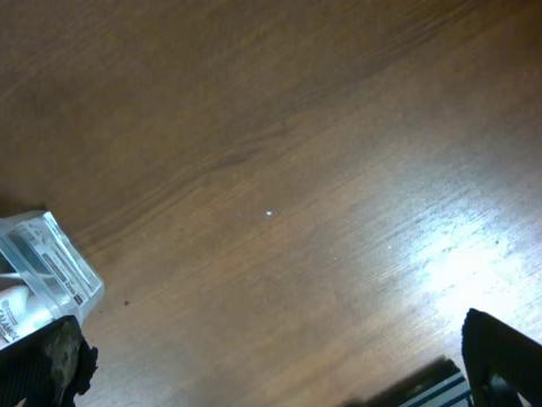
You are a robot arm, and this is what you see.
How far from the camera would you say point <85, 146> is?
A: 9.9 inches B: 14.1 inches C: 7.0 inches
B
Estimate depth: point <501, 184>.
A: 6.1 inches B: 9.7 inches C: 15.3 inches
C
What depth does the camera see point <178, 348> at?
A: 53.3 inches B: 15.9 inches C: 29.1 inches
B
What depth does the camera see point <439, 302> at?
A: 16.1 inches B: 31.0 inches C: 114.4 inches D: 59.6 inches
A
